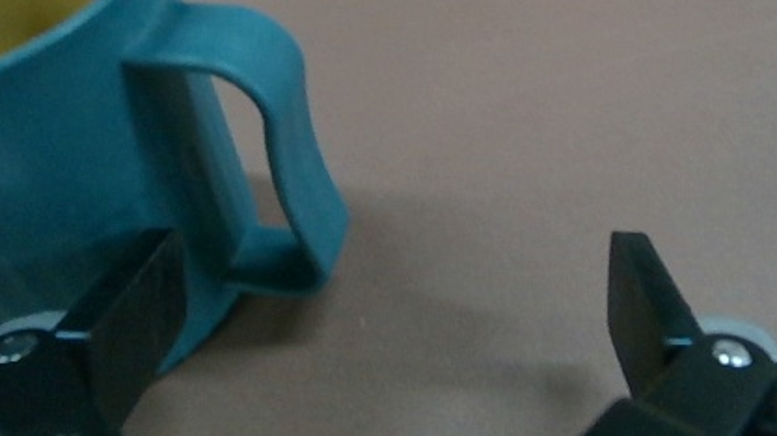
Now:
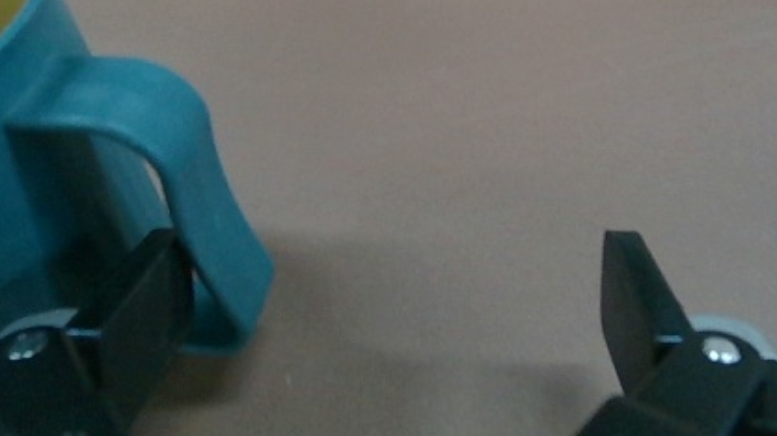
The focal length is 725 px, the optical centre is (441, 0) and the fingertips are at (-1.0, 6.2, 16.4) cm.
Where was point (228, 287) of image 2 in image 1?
[312, 232]
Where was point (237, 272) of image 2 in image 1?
[324, 215]
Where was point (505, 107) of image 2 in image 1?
[559, 76]
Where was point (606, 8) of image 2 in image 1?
out of view
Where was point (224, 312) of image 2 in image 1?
[307, 255]
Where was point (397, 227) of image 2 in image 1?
[459, 185]
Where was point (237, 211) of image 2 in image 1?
[326, 157]
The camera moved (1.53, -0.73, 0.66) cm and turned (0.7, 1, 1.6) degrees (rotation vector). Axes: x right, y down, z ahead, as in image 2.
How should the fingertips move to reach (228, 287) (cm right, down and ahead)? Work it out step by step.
Same point in image 1: (312, 232)
Lens distortion: small
Corrected for the turn = (312, 232) rotated by (-0.7, -1, -1.6) degrees = (305, 246)
Parallax in x = 305 - 228 = 77 px
Pixels from centre = 305 - 441 = -136 px
Depth = (focal length · move right - pixels from centre · move ahead) / parallax = (725 · 1.53 - (-136) · 0.66) / 77 = (1109.25 - (-89.76)) / 77 = 1199.01 / 77 = 15.6 cm
Right of the camera = (x - centre x) · depth / focal length = (228 - 441) · 15.6 / 725 = -4.6 cm
Down from the camera = (y - centre y) · depth / focal length = (287 - 0) · 15.6 / 725 = 6.2 cm
Offset = (right, down, depth) - fingertips = (-4.6, 6.2, 15.6) - (-1.0, 6.2, 16.4) = (-3.6, 0.0, -0.8) cm
Between the fingers? maybe
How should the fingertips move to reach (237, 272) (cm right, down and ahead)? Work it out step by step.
Same point in image 1: (324, 215)
Lens distortion: small
Corrected for the turn = (324, 215) rotated by (-0.7, -1, -1.6) degrees = (317, 229)
Parallax in x = 317 - 237 = 80 px
Pixels from centre = 317 - 441 = -124 px
Depth = (focal length · move right - pixels from centre · move ahead) / parallax = (725 · 1.53 - (-124) · 0.66) / 80 = (1109.25 - (-81.84)) / 80 = 1191.09 / 80 = 14.9 cm
Right of the camera = (x - centre x) · depth / focal length = (237 - 441) · 14.9 / 725 = -4.2 cm
Down from the camera = (y - centre y) · depth / focal length = (272 - 0) · 14.9 / 725 = 5.6 cm
Offset = (right, down, depth) - fingertips = (-4.2, 5.6, 14.9) - (-1.0, 6.2, 16.4) = (-3.2, -0.6, -1.5) cm
Between the fingers? maybe
